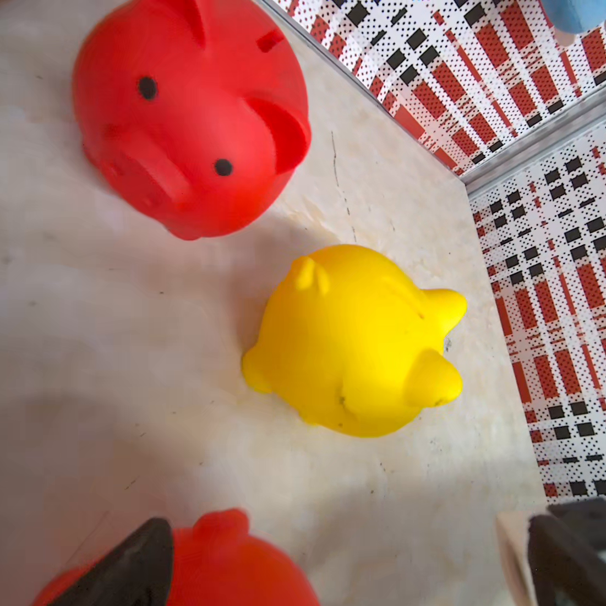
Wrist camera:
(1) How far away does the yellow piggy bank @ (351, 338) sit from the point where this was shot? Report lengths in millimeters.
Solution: Roughly 190 millimeters
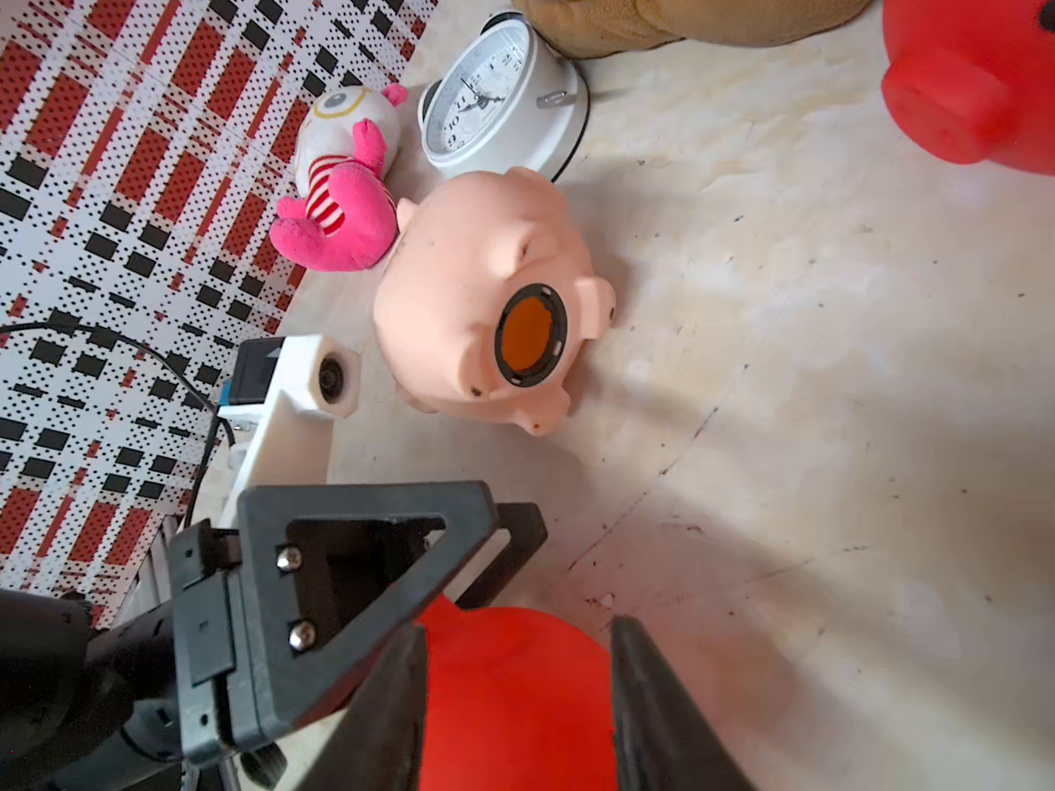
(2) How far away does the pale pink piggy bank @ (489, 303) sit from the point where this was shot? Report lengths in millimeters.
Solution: Roughly 209 millimeters
